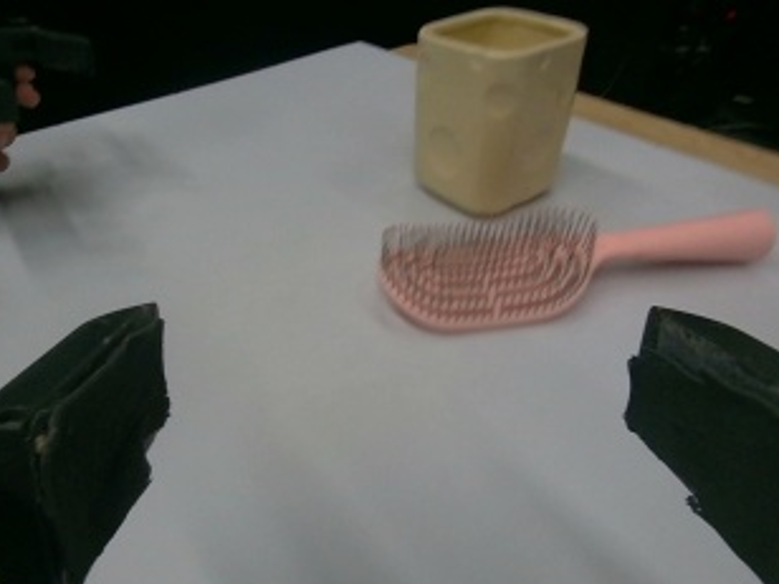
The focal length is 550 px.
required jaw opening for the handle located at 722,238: 0.9 in
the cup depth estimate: 11.8 in
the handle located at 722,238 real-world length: 3.8 in
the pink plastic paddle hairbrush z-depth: 12.3 in
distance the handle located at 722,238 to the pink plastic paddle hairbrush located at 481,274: 5.3 in
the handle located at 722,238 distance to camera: 12.0 in
